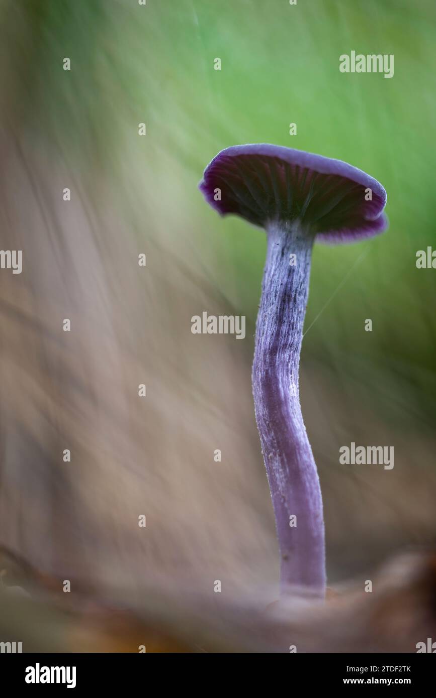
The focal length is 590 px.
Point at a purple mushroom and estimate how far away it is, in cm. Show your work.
Location: (290, 234)
Endpoints: (290, 150), (293, 587)
Apparent size = √((293 - 290)² + (587 - 150)²) = 437 px
Actual size ≈ 7.3 cm
Distance = focal length × actual size / apparent size = 590 × 7.3 / 437 = 9.9 cm
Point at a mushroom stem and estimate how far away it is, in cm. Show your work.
Location: (285, 408)
Endpoints: (277, 224), (299, 584)
Apparent size = √((299 - 277)² + (584 - 224)²) = 361 px
Actual size ≈ 5.9 cm
Distance = focal length × actual size / apparent size = 590 × 5.9 / 361 = 9.6 cm
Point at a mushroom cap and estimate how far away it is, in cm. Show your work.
Location: (295, 191)
Endpoints: (204, 171), (383, 211)
Apparent size = √((383 - 204)² + (211 - 171)²) = 183 px
Actual size ≈ 3.1 cm
Distance = focal length × actual size / apparent size = 590 × 3.1 / 183 = 10.0 cm
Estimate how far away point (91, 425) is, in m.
0.109
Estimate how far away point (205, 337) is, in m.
0.122
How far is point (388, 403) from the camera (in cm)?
12.5
